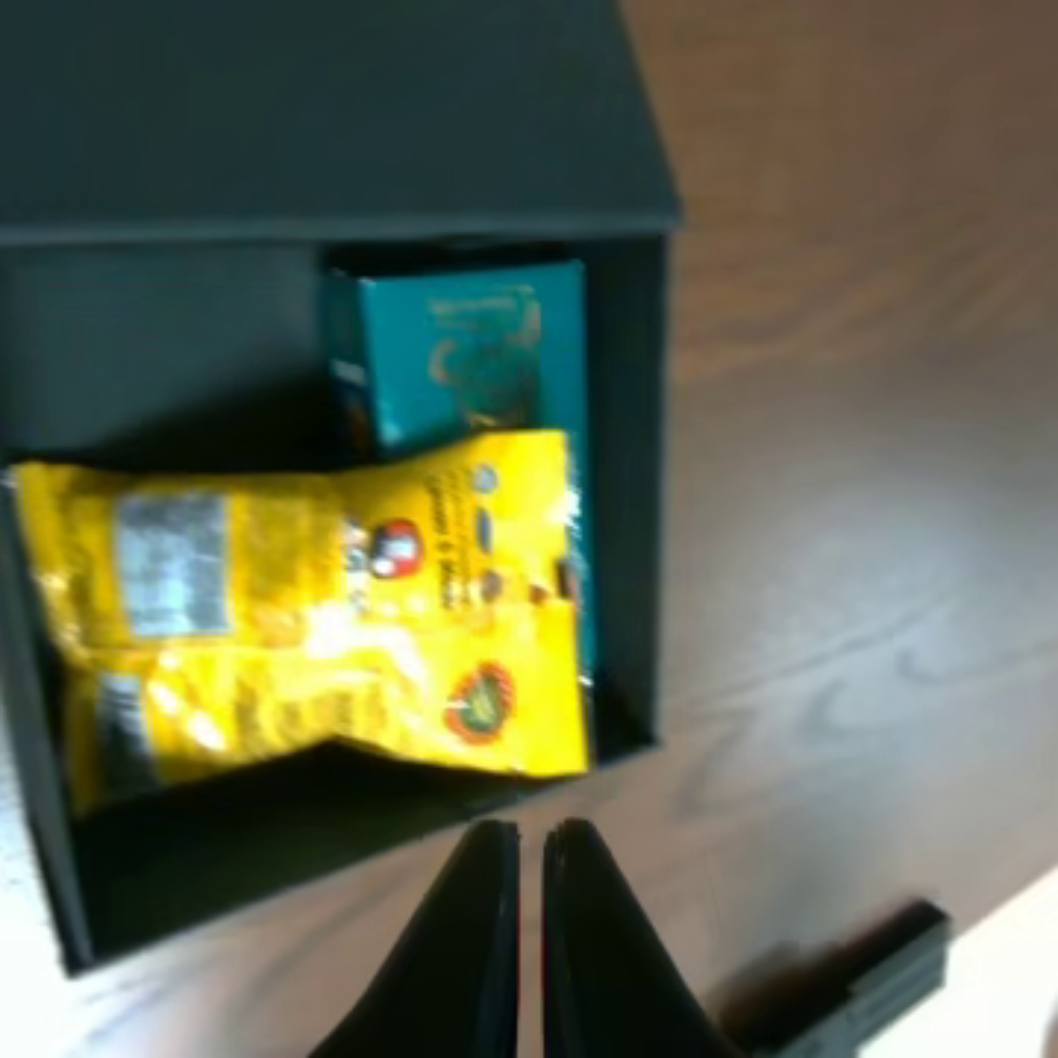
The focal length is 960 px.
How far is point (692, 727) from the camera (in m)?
0.47
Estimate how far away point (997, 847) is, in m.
0.68
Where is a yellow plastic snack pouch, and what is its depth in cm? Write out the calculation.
Pixel: (292, 612)
Edges: (53, 639), (575, 603)
Apparent size = sqrt((575 - 53)^2 + (639 - 603)^2) = 523 px
Physical size: about 15.9 cm
Distance = focal length * physical size / apparent size = 960 * 15.9 / 523 = 29.2 cm
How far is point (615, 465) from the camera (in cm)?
32.8
